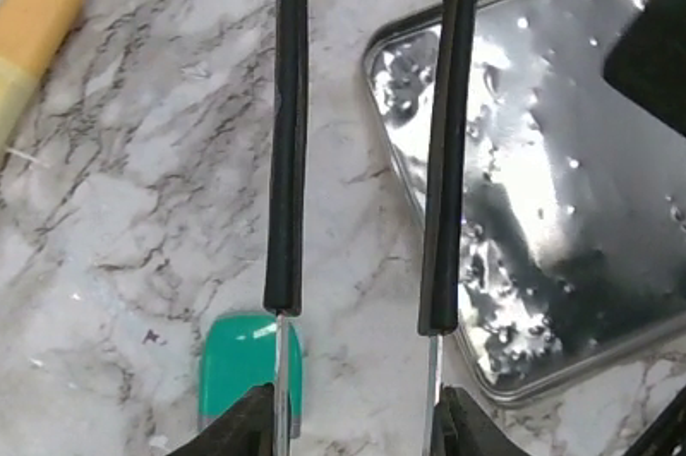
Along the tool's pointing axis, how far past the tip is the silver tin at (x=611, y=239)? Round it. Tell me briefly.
6 in in the pointing direction.

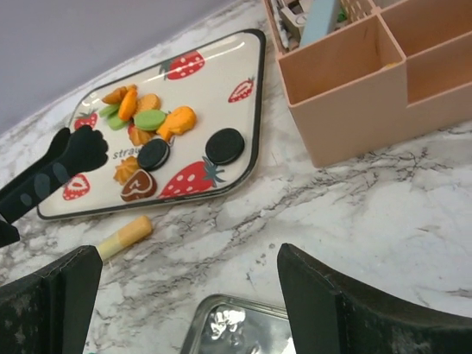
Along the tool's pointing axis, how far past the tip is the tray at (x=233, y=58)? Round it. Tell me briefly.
15 in in the pointing direction.

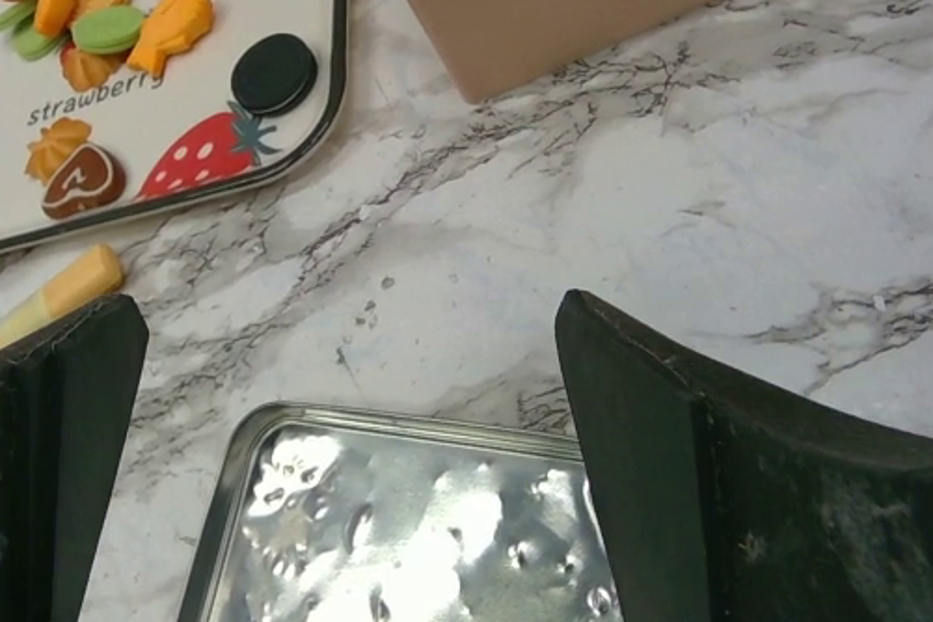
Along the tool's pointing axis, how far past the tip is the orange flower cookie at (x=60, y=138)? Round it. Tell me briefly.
9 in in the pointing direction.

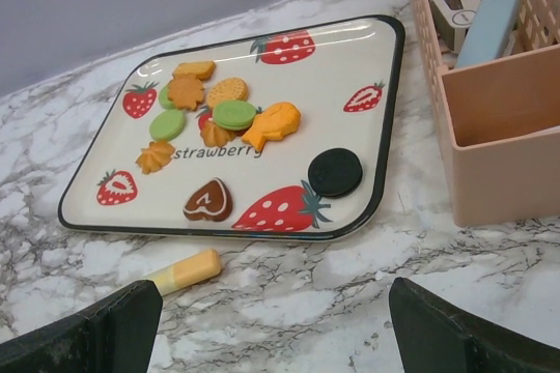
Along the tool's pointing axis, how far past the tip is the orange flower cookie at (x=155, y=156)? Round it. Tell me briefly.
11 in in the pointing direction.

